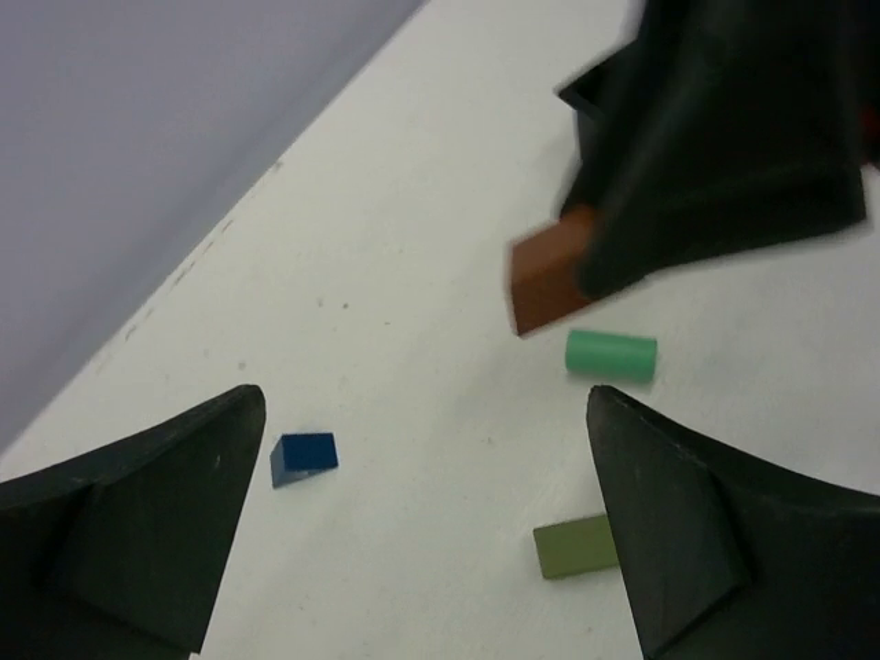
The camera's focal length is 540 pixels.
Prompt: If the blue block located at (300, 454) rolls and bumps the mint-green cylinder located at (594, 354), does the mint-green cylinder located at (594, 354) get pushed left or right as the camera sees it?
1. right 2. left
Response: 1

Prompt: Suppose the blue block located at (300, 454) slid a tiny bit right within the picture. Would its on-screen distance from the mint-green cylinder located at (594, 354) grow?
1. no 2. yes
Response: 1

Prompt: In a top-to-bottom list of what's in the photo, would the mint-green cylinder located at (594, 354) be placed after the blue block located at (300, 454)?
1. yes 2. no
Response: 2

